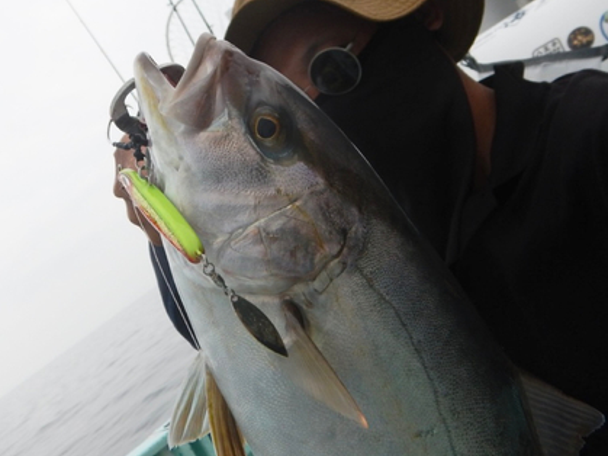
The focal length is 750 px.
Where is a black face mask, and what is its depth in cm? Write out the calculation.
Location: (412, 124)
Edges: (383, 28), (444, 254)
Size in pixels = sqrt((444 - 383)**2 + (254 - 28)**2) = 234 px
True size ~ 24.2 cm
Depth = focal length * true size / size in pixels = 750 * 24.2 / 234 = 77.6 cm
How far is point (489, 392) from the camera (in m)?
0.60
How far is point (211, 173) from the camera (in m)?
0.58
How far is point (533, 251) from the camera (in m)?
0.71
